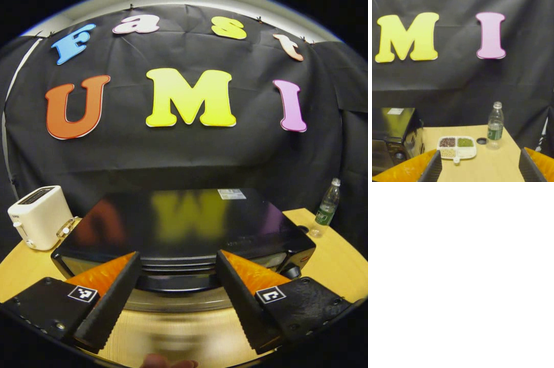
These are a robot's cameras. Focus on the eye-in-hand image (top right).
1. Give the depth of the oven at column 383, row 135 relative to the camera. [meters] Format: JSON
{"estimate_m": 0.365}
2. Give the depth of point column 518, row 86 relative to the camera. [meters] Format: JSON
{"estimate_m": 0.866}
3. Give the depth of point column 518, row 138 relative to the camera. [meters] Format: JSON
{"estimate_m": 0.952}
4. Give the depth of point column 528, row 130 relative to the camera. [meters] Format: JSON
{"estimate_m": 0.948}
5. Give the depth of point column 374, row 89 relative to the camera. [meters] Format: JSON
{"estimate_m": 0.759}
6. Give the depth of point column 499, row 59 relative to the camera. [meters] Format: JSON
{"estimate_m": 0.824}
